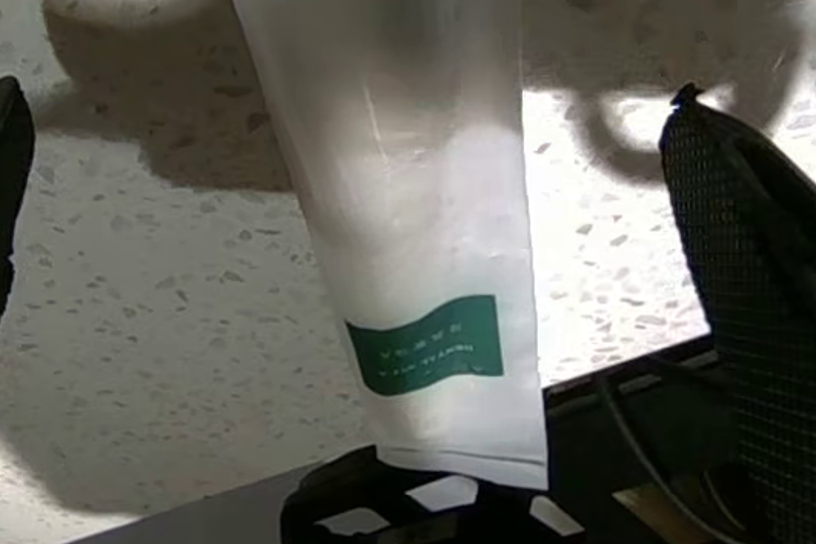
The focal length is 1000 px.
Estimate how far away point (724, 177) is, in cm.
11.5
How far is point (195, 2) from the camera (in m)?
0.137
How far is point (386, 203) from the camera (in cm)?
14.7
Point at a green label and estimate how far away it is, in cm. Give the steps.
Pixel: (441, 344)
Edge pixels: (357, 360), (499, 333)
Apparent size = √((499 − 357)² + (360 − 333)²) = 145 px
Physical size ≈ 2.6 cm
Depth = focal length × physical size ÷ apparent size = 1000 × 2.6 ÷ 145 = 17.9 cm
